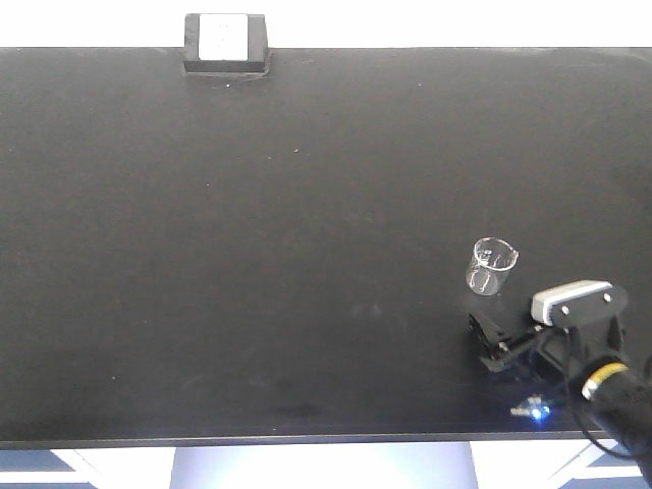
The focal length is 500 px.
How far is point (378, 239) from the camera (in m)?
0.671
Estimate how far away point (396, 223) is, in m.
0.693
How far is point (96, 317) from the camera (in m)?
0.594
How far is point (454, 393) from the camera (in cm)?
53.9
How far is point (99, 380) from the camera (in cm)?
54.4
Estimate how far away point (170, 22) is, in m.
0.957
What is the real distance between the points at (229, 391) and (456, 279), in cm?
30.6
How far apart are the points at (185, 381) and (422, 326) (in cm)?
27.2
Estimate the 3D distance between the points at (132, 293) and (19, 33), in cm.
66.5
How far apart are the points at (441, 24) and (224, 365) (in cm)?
76.9
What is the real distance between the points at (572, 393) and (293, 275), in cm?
33.5
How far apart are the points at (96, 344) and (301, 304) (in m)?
0.237
